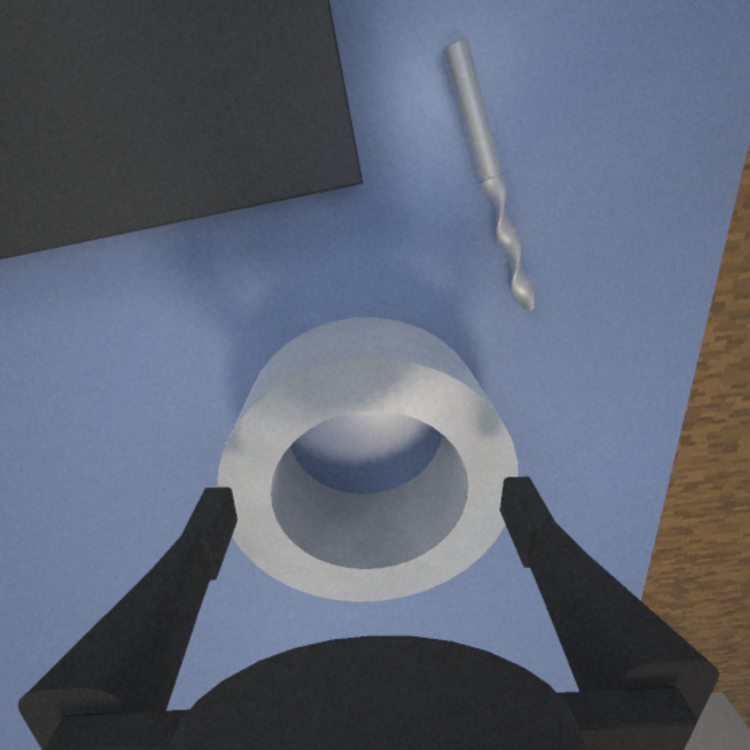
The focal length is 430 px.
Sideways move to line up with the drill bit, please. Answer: 4.4 cm to the right
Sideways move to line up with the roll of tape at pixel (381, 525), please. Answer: 0.6 cm to the right
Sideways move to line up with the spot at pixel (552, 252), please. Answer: 7.8 cm to the right
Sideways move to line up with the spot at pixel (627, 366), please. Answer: 12.3 cm to the right
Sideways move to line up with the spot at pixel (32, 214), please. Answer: 11.1 cm to the left
